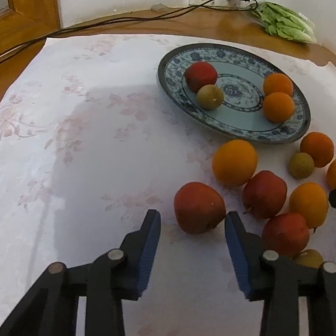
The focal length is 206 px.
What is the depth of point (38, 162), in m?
0.13
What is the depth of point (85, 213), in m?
0.12
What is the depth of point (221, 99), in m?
0.18
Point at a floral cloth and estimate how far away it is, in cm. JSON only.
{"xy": [65, 152], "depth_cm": 14.4}
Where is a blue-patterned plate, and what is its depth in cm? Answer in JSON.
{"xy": [293, 130], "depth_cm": 18.5}
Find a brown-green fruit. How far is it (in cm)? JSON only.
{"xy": [210, 97], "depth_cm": 17.4}
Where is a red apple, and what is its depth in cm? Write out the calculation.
Location: (199, 207)
Edges: (189, 183), (208, 231)
Span in the image = √((208 − 189)² + (231 − 183)²) = 52 px
Physical span ≈ 3.1 cm
Depth = focal length × physical span ÷ span in the image = 206 × 3.1 ÷ 52 = 12.3 cm
